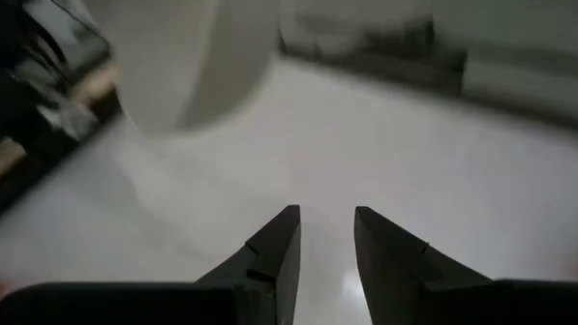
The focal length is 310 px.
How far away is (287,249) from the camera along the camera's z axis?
0.233 ft

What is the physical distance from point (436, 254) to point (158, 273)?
40.2cm

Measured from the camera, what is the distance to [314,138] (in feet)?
1.502

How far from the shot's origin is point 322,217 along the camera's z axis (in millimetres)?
376

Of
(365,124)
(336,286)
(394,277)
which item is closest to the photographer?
(394,277)

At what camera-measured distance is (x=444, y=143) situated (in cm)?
39.4

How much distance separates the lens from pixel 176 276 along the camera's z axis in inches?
15.11

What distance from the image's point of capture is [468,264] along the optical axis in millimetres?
300

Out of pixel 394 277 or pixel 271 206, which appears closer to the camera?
pixel 394 277

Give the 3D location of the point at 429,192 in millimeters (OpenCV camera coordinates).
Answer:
(165, 35, 359)

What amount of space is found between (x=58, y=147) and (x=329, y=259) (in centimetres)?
52.9

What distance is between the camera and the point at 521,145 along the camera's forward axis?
14.30 inches

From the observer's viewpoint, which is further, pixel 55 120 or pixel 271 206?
pixel 55 120

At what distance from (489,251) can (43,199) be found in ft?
2.153

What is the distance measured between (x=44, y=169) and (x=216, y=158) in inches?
13.73

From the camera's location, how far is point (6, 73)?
17.85 inches

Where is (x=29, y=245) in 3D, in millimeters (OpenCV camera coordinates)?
(-390, 125, 477)

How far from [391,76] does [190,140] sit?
34.6 centimetres

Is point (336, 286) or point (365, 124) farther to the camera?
point (365, 124)

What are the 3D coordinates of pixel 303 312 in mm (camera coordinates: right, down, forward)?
(15, 154, 316)

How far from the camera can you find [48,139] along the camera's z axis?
540 millimetres

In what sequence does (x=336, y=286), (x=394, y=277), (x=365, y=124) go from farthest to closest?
(x=365, y=124), (x=336, y=286), (x=394, y=277)
